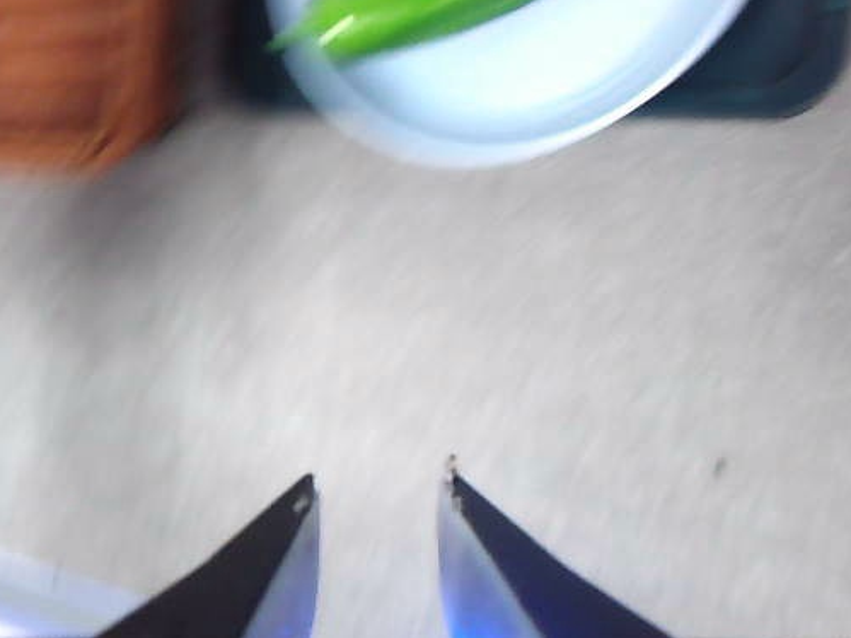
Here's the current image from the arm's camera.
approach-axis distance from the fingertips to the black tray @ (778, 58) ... 182 millimeters
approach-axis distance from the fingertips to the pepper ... 213 millimeters
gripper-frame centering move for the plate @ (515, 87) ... Right 56 millimeters, up 57 millimeters
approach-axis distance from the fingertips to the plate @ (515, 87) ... 218 millimeters
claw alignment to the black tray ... Right 144 millimeters, up 68 millimeters
